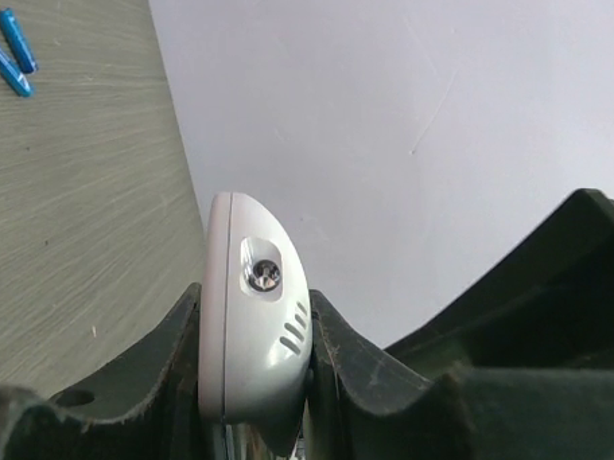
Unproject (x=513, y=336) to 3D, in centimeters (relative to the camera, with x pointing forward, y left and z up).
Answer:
(21.4, -8.1, -4.2)

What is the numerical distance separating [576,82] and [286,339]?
745 mm

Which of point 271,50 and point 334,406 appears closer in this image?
point 334,406

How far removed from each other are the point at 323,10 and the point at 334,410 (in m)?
0.689

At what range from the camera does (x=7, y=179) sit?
317mm

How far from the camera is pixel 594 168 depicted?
73.6 cm

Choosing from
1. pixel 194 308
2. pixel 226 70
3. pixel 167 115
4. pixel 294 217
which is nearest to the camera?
pixel 194 308

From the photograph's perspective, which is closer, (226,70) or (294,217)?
(226,70)

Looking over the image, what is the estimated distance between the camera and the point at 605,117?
717 millimetres

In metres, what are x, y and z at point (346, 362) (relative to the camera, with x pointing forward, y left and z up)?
(0.091, -0.007, -0.023)

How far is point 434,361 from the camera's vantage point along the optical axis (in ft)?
0.681

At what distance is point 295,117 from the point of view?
2.382ft

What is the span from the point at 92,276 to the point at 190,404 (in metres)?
0.350

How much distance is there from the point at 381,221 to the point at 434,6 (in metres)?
0.290

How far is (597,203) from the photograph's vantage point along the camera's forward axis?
7.55 inches

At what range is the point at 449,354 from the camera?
0.208 meters

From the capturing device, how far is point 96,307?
0.399 m

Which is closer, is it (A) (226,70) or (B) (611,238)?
(B) (611,238)

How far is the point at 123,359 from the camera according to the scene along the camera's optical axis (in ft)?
0.297

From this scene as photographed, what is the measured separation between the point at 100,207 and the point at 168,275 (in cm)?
14.9

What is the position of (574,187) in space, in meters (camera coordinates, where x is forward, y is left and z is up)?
(0.743, -0.363, 0.058)

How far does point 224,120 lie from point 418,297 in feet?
1.252

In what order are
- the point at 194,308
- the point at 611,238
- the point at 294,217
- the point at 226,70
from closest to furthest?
1. the point at 194,308
2. the point at 611,238
3. the point at 226,70
4. the point at 294,217
